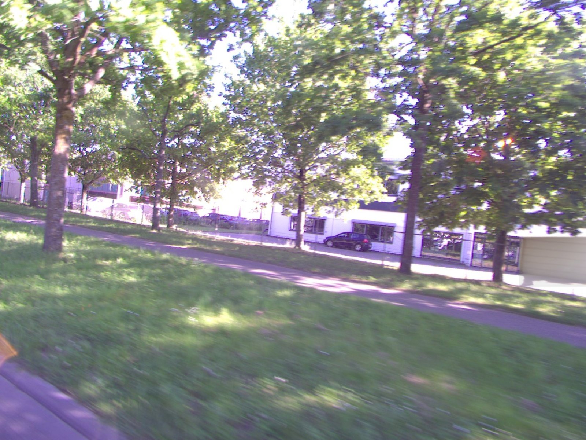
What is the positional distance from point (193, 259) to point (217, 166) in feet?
44.5

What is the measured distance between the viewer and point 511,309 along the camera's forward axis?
805 cm

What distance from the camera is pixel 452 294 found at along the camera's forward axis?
9.10m

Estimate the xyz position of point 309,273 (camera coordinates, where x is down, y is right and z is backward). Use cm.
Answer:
(148, 48, -1033)

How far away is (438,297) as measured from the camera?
867 centimetres

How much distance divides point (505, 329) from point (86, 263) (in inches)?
308

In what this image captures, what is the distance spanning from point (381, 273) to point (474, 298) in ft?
10.1

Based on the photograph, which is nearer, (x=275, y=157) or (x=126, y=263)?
(x=126, y=263)

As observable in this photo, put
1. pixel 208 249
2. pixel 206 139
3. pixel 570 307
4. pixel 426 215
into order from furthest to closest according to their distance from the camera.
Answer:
pixel 206 139 > pixel 426 215 > pixel 208 249 > pixel 570 307

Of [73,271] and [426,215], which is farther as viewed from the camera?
[426,215]

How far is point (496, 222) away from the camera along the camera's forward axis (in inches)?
519

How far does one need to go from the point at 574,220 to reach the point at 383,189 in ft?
29.8

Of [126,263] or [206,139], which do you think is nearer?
[126,263]

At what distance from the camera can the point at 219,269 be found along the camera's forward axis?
867 centimetres

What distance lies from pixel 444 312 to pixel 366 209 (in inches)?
990

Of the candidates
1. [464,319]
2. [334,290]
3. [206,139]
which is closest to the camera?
[464,319]

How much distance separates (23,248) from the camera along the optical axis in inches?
333

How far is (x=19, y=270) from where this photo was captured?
619cm

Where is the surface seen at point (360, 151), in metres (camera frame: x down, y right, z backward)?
(-1.31, 1.35, -7.29)

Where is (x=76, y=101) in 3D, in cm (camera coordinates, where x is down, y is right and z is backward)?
(-252, -482, -806)

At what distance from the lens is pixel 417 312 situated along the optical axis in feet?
20.7

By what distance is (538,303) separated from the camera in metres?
9.02

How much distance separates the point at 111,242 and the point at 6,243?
3417mm
